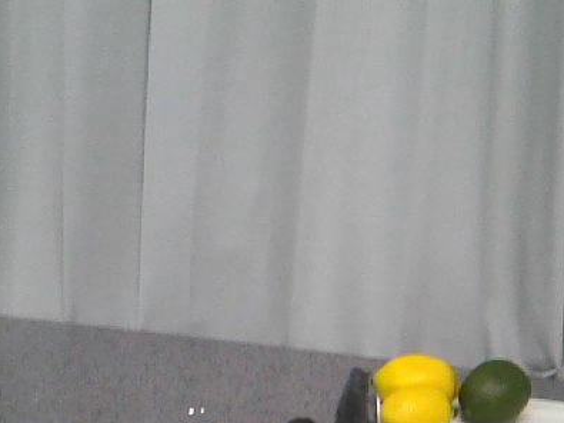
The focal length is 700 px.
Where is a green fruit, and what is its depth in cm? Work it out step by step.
Pixel: (496, 392)
Endpoints: (459, 393), (530, 393)
Span in pixels = 530 - 459 = 71 px
Real span ≈ 7.2 cm
Distance from the camera = focal length * real span / span in pixels = 700 * 7.2 / 71 = 71.0 cm
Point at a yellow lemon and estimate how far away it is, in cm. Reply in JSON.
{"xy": [410, 370], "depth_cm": 71.7}
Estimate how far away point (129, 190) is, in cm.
78.8
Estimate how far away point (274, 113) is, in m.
0.764
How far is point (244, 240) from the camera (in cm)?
81.3
